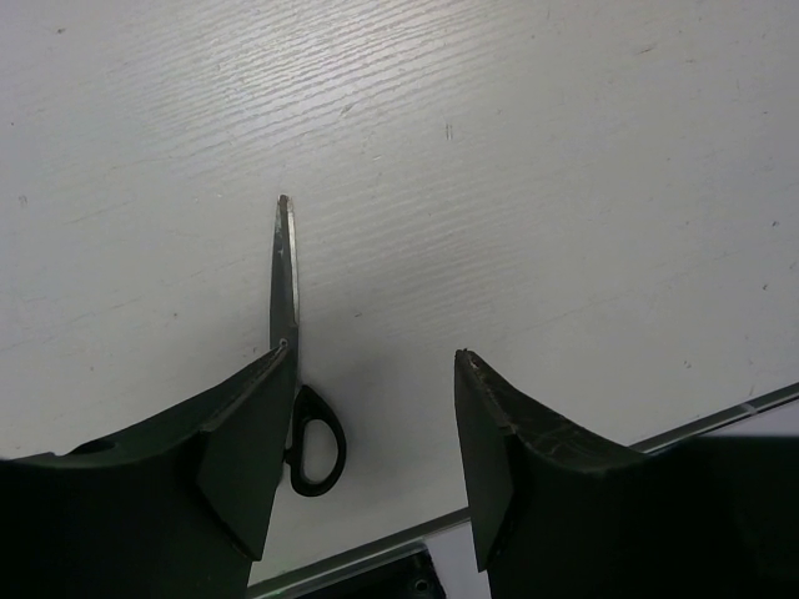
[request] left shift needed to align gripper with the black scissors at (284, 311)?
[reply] Yes
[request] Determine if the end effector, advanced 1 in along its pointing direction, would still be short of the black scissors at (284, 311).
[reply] Yes
